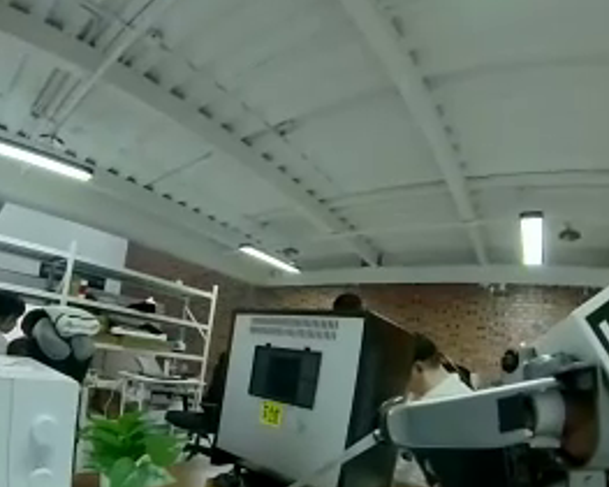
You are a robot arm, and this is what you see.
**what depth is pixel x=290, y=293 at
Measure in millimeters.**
5088 mm

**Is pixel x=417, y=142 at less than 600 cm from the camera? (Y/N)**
Y

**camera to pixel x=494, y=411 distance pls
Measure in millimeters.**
175 mm

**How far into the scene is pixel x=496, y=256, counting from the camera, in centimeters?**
456.6 cm

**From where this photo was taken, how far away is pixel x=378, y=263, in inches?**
206.6 in

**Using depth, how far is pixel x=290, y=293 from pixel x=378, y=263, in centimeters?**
134.5 cm

